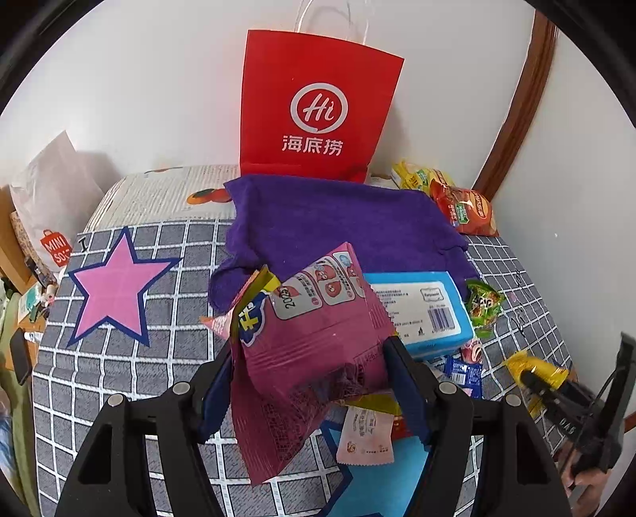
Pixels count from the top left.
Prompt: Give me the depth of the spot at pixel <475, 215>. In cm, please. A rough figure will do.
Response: About 42 cm

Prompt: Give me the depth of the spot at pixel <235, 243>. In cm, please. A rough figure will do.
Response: About 26 cm

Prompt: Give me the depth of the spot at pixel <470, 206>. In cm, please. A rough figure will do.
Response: About 42 cm

